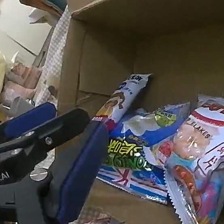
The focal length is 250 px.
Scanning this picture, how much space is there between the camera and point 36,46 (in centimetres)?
256.7

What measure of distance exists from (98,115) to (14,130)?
95mm

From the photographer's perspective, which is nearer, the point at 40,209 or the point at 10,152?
the point at 40,209

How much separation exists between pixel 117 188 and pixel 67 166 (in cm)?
16.7

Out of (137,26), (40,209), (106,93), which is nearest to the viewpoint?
(40,209)

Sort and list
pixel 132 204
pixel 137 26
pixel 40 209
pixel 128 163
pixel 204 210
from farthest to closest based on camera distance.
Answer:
pixel 137 26
pixel 128 163
pixel 132 204
pixel 204 210
pixel 40 209

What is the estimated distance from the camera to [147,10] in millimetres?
214

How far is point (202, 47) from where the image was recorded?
23.7 centimetres

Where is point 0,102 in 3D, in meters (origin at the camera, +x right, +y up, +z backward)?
(-1.031, 0.038, -2.141)

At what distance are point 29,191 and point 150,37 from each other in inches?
10.03

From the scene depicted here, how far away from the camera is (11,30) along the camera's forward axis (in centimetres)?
237.6

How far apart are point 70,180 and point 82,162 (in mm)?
12

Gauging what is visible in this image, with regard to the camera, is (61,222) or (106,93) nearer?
(61,222)

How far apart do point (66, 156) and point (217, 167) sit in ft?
0.29

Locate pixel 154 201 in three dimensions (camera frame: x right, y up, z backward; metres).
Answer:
(0.033, -0.081, -0.214)

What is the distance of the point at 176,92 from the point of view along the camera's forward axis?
0.862 feet

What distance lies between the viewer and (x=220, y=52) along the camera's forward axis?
220mm

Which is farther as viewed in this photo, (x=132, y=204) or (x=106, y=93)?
(x=106, y=93)

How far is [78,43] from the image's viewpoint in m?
0.28

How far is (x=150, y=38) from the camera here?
0.30 m

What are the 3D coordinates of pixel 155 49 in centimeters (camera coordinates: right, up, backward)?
(5.2, 7.5, -29.3)

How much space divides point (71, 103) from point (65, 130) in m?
0.10

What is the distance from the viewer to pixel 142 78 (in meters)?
0.28
